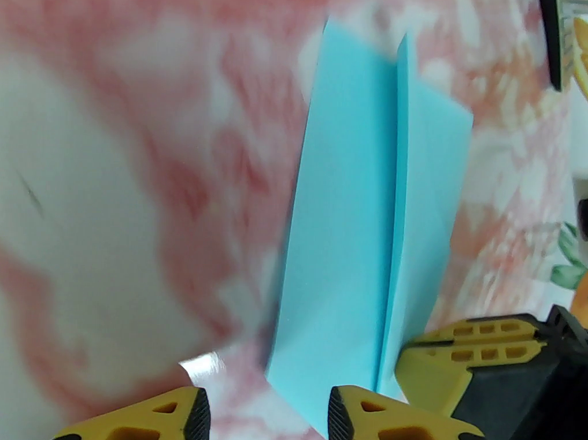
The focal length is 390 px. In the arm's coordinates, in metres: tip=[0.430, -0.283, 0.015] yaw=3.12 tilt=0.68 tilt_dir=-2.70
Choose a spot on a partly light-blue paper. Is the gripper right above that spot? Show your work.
Partly light-blue paper: at (383, 162)
Where the gripper would land: (224, 374)
Error right in the image ≈ 0.061 m
Error up in the image ≈ 0.055 m
Image right, in the arm's axes = (cos(yaw), sin(yaw)) = (cos(3.12), sin(3.12)) = (-1.000, 0.022)
Image up, in the arm's axes = (-sin(yaw), cos(yaw)) = (-0.022, -1.000)
Move = error right × image right + error up × image up = 0.061 × (-1.000, 0.022) + 0.055 × (-0.022, -1.000) = (-0.062, -0.054) m
New position = tip + move = (0.430, -0.283) + (-0.062, -0.054) = (0.368, -0.337) m
Length of the move = √((-0.062)² + (-0.054)²) = 0.082 m
Lined up (within 0.02 m)? 0.082 ≥ 0.02, so no
